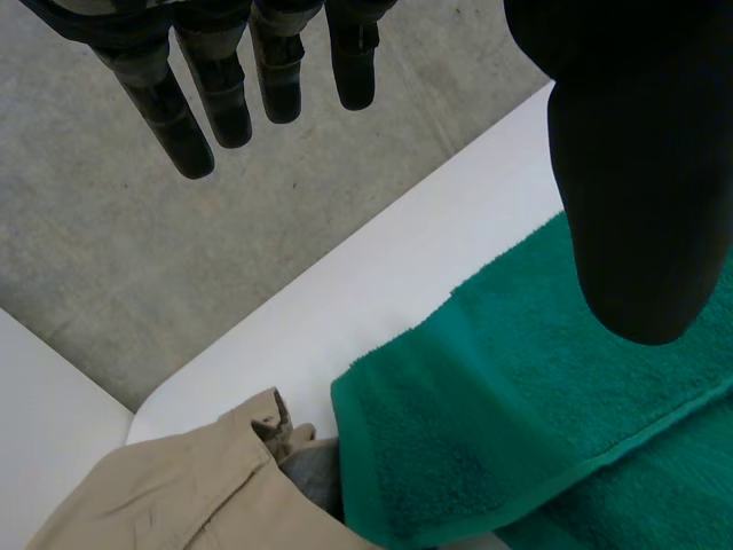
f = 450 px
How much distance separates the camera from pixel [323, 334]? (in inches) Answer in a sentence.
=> Pixel [323, 334] has a depth from the camera of 17.1 in.
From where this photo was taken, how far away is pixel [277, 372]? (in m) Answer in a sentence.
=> In camera coordinates, pixel [277, 372] has a depth of 0.424 m.
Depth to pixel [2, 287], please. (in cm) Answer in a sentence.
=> Measured from the camera, pixel [2, 287] is 50.3 cm away.
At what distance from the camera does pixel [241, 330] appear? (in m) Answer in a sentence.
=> Seen from the camera, pixel [241, 330] lies at a depth of 0.572 m.
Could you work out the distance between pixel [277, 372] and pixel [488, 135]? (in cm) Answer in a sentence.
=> The direct distance between pixel [277, 372] and pixel [488, 135] works out to 41.7 cm.
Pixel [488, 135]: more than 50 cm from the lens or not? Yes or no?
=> yes
